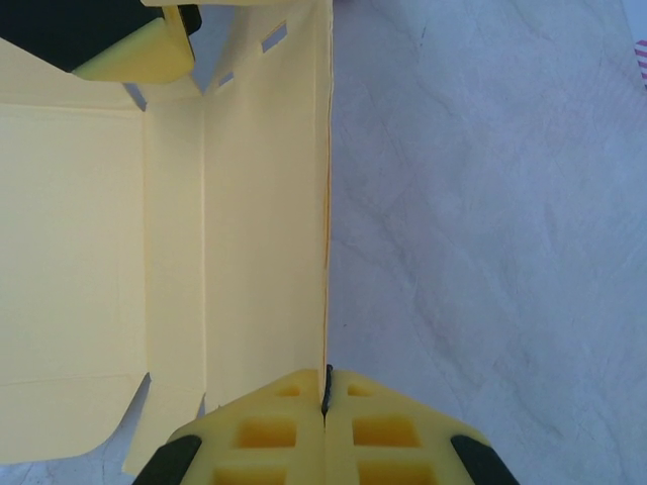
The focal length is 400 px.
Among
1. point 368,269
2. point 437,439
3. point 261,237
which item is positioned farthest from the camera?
point 368,269

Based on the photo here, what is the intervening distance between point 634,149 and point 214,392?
1.471 ft

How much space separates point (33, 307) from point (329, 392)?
19.6 centimetres

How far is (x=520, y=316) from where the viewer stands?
1.064ft

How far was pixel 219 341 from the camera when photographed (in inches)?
6.84

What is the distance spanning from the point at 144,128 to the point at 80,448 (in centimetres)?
17.3

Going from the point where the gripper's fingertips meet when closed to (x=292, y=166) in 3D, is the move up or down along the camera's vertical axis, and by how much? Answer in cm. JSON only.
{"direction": "up", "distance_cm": 5.7}

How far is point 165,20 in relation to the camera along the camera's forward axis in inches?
4.59

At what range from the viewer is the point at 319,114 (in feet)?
0.33

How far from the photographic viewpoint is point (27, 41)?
0.11 metres

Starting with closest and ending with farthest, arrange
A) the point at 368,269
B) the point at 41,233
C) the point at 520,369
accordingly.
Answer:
the point at 41,233 → the point at 368,269 → the point at 520,369

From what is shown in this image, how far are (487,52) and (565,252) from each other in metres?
0.19

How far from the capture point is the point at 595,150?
372 mm

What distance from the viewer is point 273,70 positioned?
4.75 inches

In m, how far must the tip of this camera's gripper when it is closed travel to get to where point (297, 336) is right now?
0.02

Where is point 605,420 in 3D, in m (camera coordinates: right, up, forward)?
(0.254, -0.157, 0.349)

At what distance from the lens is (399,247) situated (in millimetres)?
290

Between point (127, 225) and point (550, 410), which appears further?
point (550, 410)

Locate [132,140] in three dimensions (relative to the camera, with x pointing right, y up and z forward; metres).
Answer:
(-0.101, 0.056, 0.214)

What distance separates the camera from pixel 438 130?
0.31m

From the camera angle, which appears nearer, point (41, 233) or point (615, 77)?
point (41, 233)

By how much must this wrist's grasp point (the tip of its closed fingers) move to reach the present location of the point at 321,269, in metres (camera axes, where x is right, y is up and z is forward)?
(-0.001, 0.029, 0.006)

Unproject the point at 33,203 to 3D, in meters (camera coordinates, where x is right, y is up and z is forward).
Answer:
(-0.147, 0.021, 0.203)

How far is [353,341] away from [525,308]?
0.16 metres

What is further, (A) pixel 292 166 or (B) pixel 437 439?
(A) pixel 292 166

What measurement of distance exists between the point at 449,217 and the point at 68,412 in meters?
0.28

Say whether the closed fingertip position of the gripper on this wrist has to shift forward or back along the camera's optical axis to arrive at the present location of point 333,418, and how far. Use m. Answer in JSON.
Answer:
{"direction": "back", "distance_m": 0.025}
